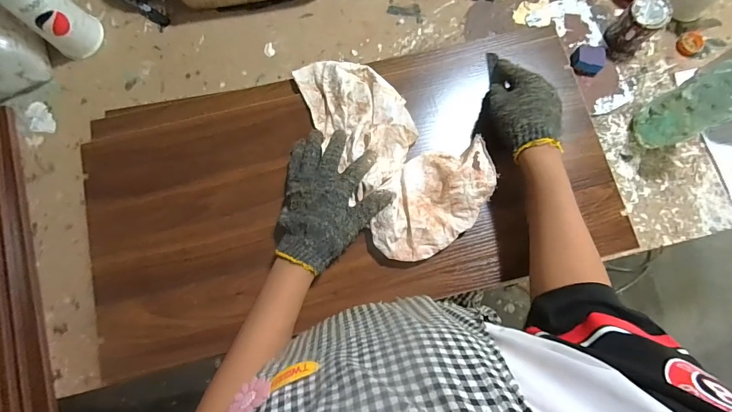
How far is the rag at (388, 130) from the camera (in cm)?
47.6
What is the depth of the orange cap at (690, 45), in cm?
65.4
